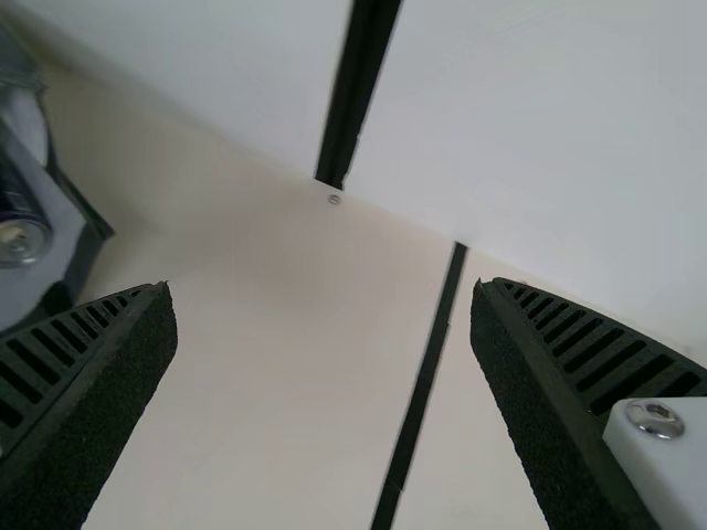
Between the surface at (x=411, y=123) and the surface at (x=604, y=360), the one that lies farther from the camera is the surface at (x=411, y=123).
From where the picture was taken, the surface at (x=212, y=84) is about 48.5cm away.
A string stretched from the surface at (x=97, y=399) to the surface at (x=604, y=360) would measure 9.1cm.
The actual distance between the surface at (x=212, y=84) and the surface at (x=509, y=48) is close to 31.8cm.
From the lens, the surface at (x=97, y=399) is about 7.7cm away.
In the depth comparison of the surface at (x=634, y=244) and the surface at (x=509, y=48), the closer one is the surface at (x=509, y=48).
distance from the surface at (x=472, y=46) to the surface at (x=411, y=123) is roughly 9.6cm
